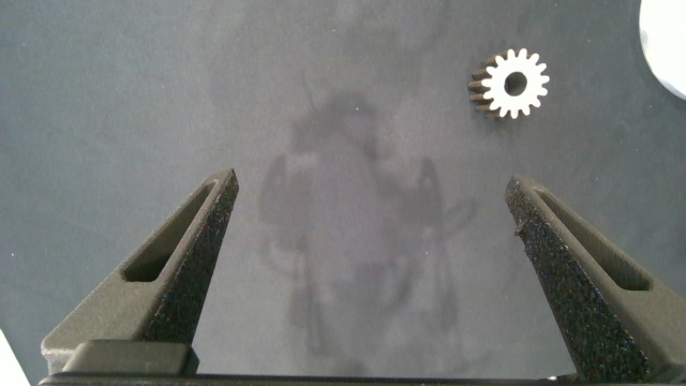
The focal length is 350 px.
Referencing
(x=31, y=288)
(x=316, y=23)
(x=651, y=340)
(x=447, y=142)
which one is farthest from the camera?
(x=31, y=288)

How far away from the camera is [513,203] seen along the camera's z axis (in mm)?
119

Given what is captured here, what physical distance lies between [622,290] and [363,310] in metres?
0.23

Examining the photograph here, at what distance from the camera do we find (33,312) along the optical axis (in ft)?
0.92

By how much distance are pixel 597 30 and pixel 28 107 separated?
0.40 metres

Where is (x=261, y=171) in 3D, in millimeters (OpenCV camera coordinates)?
(-60, -16, 256)

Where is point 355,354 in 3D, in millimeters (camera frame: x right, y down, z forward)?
(11, 137, 294)

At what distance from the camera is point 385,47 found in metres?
0.23

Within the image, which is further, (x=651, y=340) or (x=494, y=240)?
(x=494, y=240)

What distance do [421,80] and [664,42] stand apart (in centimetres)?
15.9

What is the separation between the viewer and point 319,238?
10.61 inches

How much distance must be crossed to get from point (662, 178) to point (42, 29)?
45.4cm

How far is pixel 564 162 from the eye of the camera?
256 mm

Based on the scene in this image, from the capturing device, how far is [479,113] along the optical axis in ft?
0.81

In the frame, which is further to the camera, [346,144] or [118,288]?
[346,144]

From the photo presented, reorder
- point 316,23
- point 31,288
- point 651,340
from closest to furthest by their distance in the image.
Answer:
point 651,340 < point 316,23 < point 31,288

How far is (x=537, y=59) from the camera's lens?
0.24m

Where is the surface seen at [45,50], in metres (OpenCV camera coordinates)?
(-0.202, -0.096, 0.234)

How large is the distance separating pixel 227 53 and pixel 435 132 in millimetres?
154

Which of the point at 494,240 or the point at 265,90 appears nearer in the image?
the point at 265,90

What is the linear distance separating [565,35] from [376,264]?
0.21m

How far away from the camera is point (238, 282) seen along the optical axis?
0.28m

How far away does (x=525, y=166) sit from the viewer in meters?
0.26
